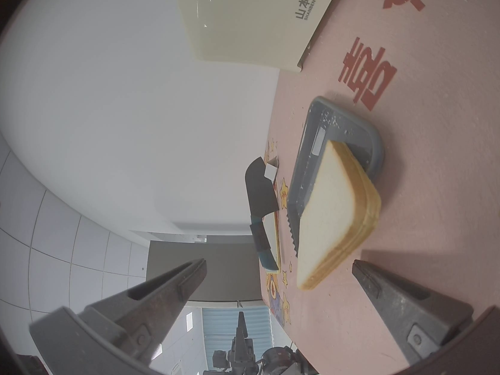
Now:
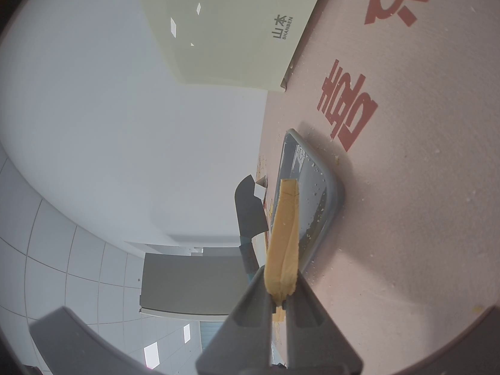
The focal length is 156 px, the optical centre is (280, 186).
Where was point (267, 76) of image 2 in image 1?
[284, 55]
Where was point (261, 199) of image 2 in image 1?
[271, 180]
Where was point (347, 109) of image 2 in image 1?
[369, 76]
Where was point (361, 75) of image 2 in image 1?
[382, 48]
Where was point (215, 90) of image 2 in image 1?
[226, 73]
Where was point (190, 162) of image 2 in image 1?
[197, 147]
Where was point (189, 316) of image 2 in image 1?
[193, 303]
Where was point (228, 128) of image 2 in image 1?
[237, 112]
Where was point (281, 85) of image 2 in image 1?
[298, 65]
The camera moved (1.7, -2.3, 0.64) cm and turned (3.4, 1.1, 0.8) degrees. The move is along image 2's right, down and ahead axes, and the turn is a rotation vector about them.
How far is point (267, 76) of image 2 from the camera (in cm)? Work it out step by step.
Match in image 1: (284, 55)
Lens distortion: too large to triangulate
Estimated depth: about 17.1 cm
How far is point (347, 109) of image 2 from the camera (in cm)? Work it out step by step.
Match in image 1: (369, 76)
Lens distortion: too large to triangulate
Estimated depth: about 7.4 cm
